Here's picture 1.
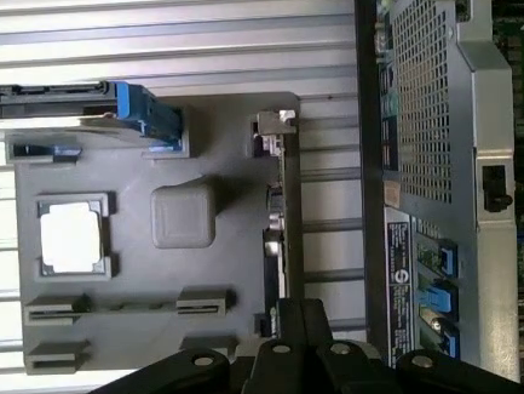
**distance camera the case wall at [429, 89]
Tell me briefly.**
That's 0.249 m.

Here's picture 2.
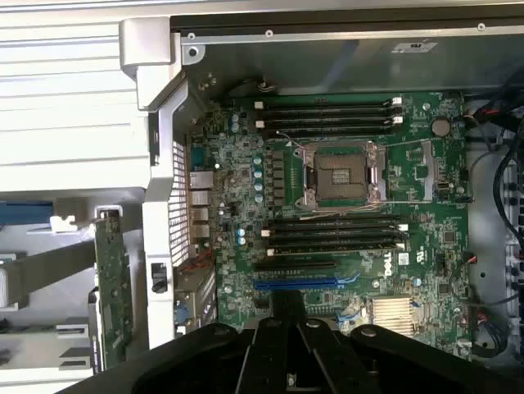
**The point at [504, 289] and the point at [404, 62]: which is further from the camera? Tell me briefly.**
I think the point at [504, 289].

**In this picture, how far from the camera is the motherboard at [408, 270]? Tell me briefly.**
Approximately 0.357 m.

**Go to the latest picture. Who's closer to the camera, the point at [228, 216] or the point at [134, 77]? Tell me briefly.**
Going with the point at [134, 77].

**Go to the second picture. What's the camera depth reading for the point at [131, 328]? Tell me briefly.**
That's 0.352 m.

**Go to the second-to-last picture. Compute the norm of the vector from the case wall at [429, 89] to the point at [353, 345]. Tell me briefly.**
Estimated: 0.178 m.

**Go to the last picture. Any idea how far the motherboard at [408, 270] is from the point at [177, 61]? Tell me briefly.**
0.313 m

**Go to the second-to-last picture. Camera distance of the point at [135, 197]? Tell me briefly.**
Roughly 0.364 m.

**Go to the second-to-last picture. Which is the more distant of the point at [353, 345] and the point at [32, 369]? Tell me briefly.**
It would be the point at [32, 369].

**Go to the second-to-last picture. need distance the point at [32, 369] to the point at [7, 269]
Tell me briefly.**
roughly 0.080 m

